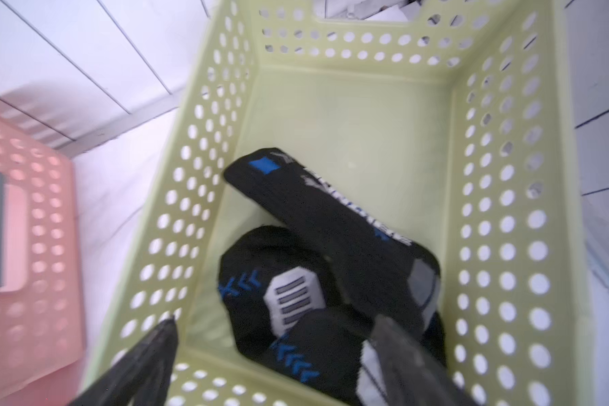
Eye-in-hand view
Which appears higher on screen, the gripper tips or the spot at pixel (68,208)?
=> the spot at pixel (68,208)
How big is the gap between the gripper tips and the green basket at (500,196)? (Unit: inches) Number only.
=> 5.9
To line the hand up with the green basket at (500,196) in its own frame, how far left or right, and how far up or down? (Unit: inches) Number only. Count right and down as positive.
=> (5.3, -1.2)
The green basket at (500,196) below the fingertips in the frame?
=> no
